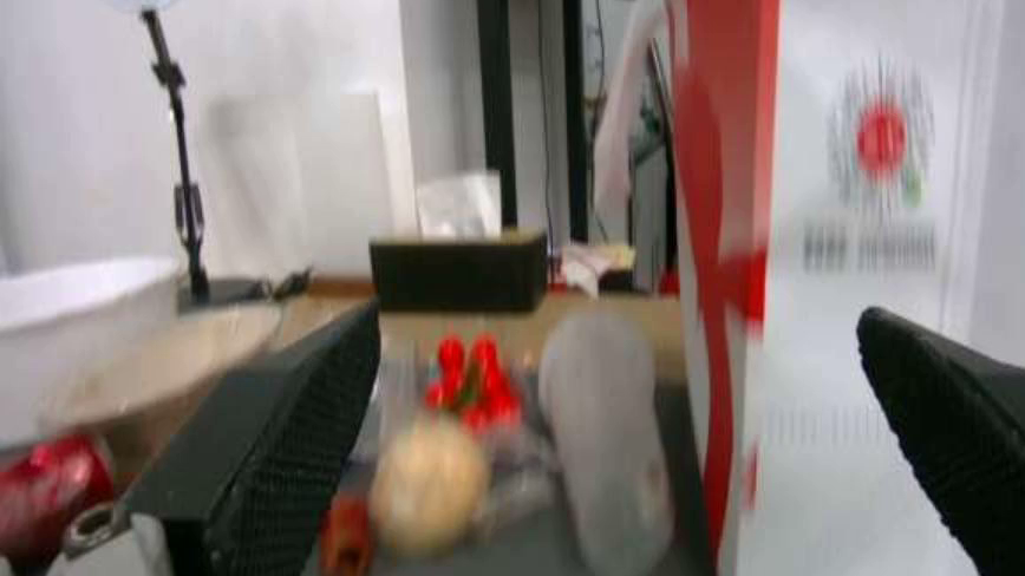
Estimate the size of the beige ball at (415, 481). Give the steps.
Physical size ≈ 6.5 cm
Edge pixels: (380, 463), (474, 512)
Size in pixels = √((474 - 380)² + (512 - 463)²) = 106 px
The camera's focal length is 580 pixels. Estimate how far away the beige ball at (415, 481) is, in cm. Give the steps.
Depth = focal length × physical size / size in pixels = 580 × 6.5 / 106 = 35.6 cm
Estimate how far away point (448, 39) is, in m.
0.94
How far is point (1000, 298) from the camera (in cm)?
23.1
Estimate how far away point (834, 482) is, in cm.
25.2
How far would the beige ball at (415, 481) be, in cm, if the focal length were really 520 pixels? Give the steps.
Depth = focal length × physical size / size in pixels = 520 × 6.5 / 106 = 31.9 cm
